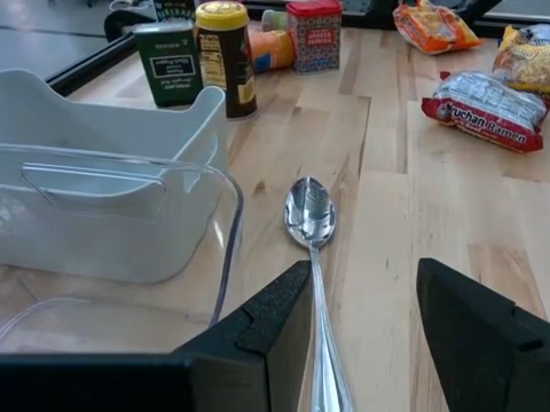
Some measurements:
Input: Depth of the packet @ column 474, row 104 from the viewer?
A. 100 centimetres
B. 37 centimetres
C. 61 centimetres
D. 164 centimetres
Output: B
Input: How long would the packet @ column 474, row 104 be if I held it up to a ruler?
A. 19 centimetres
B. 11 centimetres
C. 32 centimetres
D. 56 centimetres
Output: B
